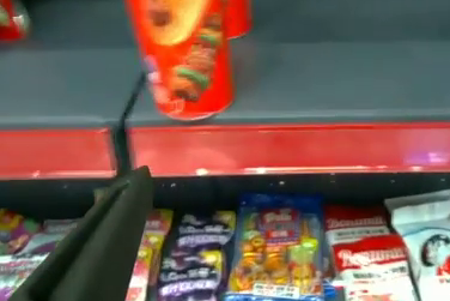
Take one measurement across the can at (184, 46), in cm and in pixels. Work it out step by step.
Physical size ≈ 6.2 cm
Opposite edges: (140, 51), (226, 42)
Apparent size = sqrt((226 - 140)^2 + (51 - 42)^2) = 86 px
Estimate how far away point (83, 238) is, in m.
0.10
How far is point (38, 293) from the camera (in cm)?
8.2
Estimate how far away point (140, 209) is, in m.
0.12
